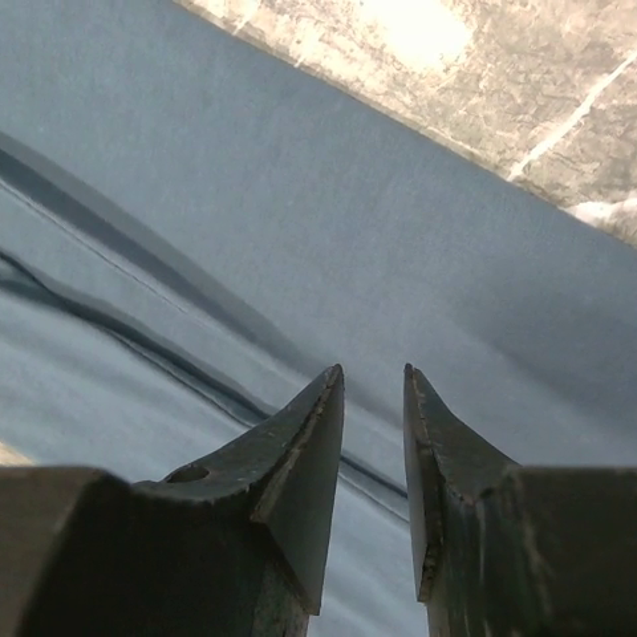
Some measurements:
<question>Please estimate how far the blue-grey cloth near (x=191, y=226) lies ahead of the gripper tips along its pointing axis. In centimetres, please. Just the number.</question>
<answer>8.3</answer>
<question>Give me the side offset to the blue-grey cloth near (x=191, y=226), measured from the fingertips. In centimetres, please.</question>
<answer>left: 7.7</answer>
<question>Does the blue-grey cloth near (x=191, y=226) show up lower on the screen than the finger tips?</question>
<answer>no</answer>
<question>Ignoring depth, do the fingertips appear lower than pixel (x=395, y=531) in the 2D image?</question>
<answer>no</answer>
